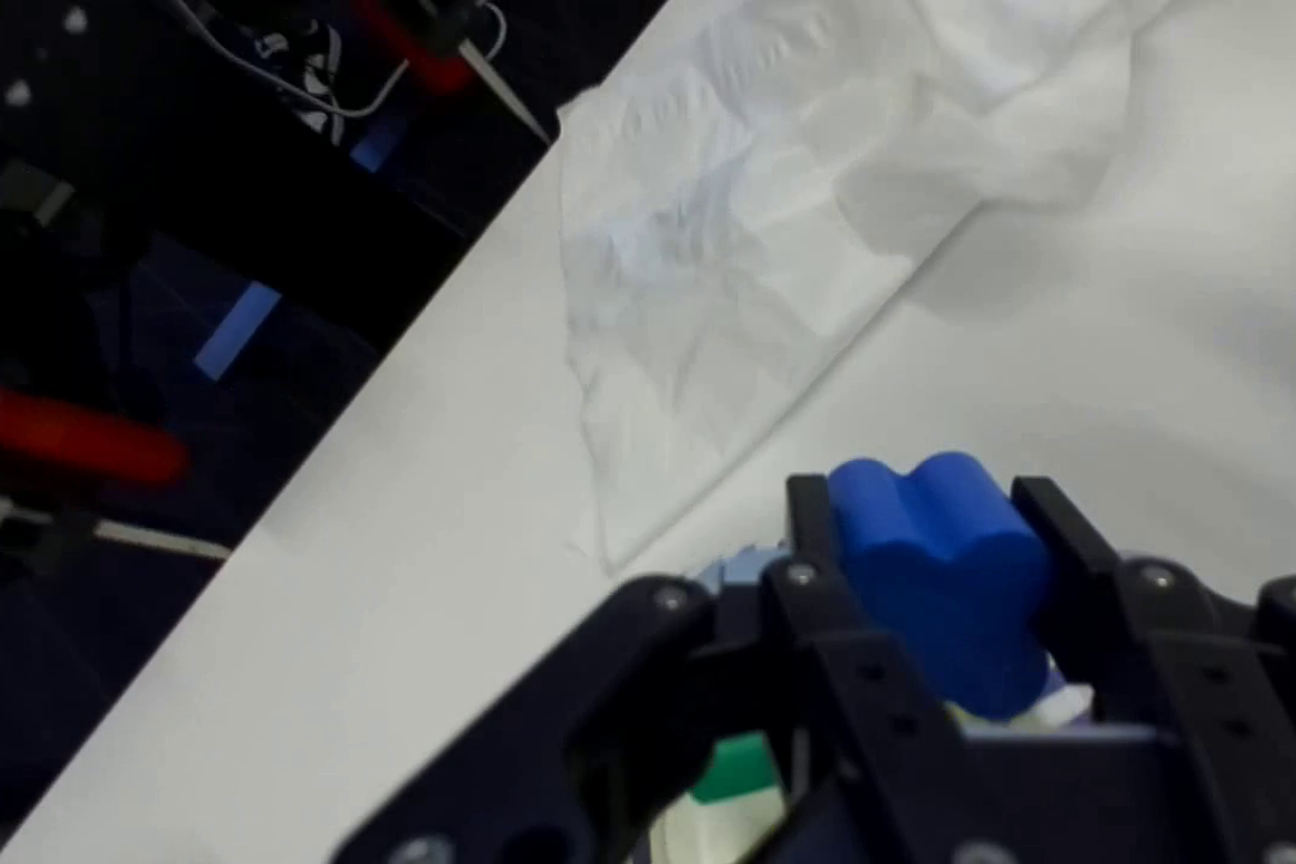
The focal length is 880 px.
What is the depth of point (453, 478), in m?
0.314
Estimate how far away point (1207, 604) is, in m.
0.120
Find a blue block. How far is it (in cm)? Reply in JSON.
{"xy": [945, 588], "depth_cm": 14.7}
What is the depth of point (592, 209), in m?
0.326
